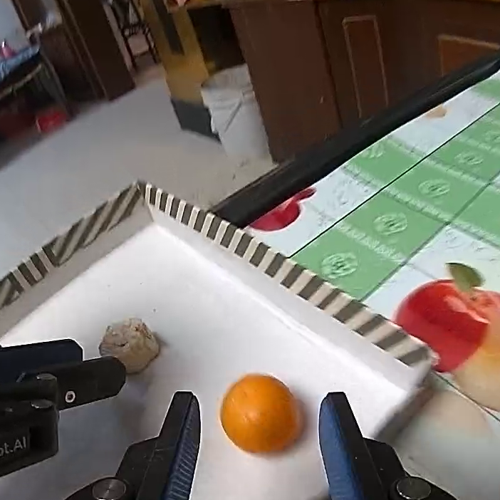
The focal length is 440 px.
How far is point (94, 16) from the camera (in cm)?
288.9
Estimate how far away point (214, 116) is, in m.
1.807
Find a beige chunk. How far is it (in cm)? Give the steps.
Pixel: (127, 340)
Endpoints: (107, 328), (153, 359)
Apparent span = sqrt((153 - 107)**2 + (359 - 328)**2) = 55 px
Physical span ~ 3.0 cm
Distance = focal length * physical span / apparent span = 440 * 3.0 / 55 = 24.0 cm
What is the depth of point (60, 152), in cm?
279.3
